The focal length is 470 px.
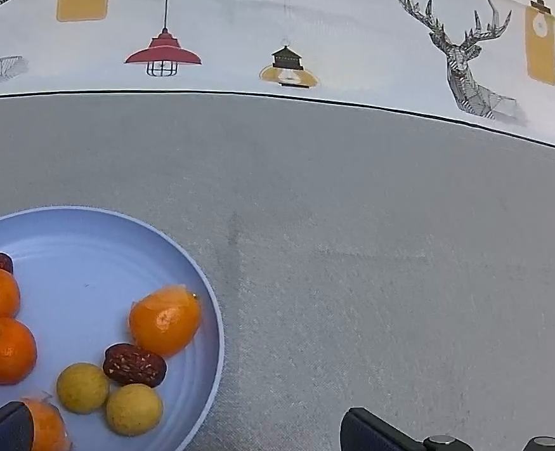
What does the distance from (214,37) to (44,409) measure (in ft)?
1.457

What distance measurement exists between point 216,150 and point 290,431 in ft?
0.800

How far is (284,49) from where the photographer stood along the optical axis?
52.7 cm

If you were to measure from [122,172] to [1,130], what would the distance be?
0.140 m

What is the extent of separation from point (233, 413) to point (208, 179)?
0.193 metres

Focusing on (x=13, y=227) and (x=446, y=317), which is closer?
(x=13, y=227)

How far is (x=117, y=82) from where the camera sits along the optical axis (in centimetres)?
46.0

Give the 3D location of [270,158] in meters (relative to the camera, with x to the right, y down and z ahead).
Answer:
(-0.005, -0.056, 0.400)

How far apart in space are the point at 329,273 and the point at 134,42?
353mm

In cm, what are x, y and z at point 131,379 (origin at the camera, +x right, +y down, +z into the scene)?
(-7.1, 7.6, 21.9)

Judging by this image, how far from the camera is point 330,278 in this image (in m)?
0.316

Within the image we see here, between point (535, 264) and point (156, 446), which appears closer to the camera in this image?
point (156, 446)

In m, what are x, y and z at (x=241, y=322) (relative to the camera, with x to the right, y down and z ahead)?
(-0.021, 0.057, 0.278)

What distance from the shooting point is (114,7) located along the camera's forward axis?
49.2cm

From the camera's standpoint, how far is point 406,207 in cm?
38.7

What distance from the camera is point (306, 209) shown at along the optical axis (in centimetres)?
36.2

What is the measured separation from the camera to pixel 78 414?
0.212 meters

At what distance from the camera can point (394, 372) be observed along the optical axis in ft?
0.890

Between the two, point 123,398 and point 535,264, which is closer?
point 123,398

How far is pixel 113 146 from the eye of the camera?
1.261 feet

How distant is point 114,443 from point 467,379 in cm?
21.4

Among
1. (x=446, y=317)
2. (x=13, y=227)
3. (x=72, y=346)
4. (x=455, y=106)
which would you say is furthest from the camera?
(x=455, y=106)

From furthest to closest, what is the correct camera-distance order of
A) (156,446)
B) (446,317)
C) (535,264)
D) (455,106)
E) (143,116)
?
(455,106) → (143,116) → (535,264) → (446,317) → (156,446)
